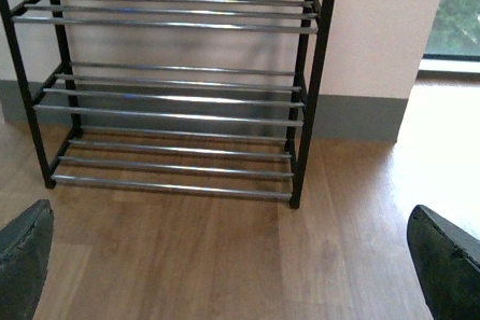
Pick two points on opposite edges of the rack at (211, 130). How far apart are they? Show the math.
Real size ≈ 51.1 cm
Edges: (5, 32), (328, 32)
Size in the image = 328 − 5 = 323 px
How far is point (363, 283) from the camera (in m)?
0.665
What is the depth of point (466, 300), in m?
0.079
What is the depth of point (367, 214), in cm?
78.6
